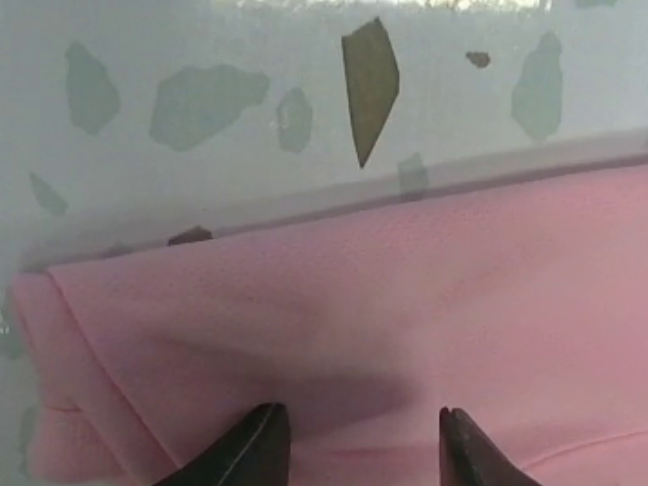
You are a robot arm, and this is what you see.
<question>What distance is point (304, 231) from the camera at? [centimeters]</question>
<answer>14 centimeters or so.</answer>
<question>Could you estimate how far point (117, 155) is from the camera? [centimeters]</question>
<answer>It's roughly 13 centimeters from the lens.</answer>
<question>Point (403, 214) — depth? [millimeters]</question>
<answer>Roughly 144 millimeters from the viewpoint.</answer>
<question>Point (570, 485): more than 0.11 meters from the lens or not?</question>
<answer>yes</answer>
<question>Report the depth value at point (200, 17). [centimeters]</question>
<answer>Its depth is about 13 centimeters.</answer>
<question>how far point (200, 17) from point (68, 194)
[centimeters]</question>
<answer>~4 centimeters</answer>
